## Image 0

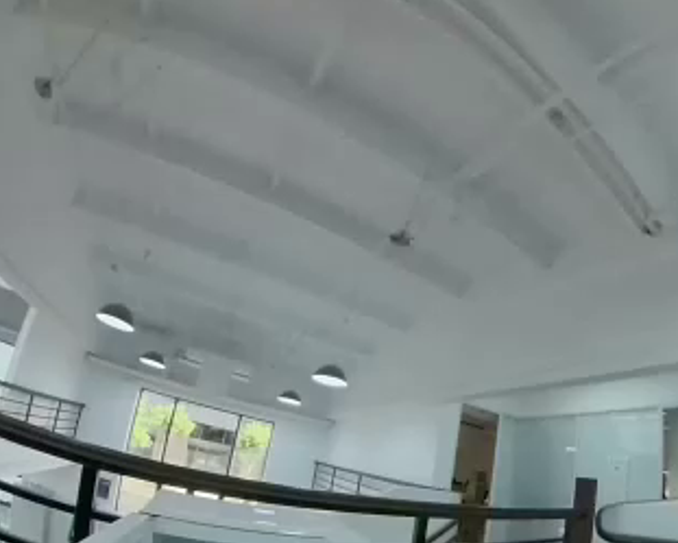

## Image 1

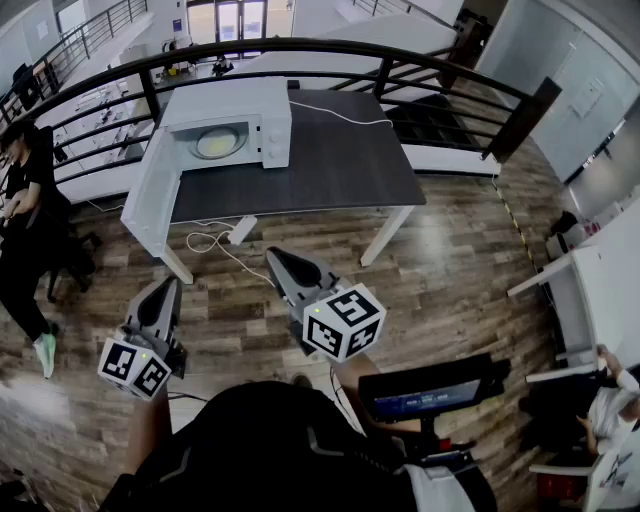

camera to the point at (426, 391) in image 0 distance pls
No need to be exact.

15 feet.

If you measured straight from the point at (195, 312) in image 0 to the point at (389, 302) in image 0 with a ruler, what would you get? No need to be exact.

13 feet.

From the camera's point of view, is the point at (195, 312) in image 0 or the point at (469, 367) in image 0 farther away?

The point at (195, 312) in image 0.

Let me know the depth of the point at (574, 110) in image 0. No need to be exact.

6 feet.

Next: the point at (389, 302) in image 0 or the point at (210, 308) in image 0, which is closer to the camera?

The point at (389, 302) in image 0.

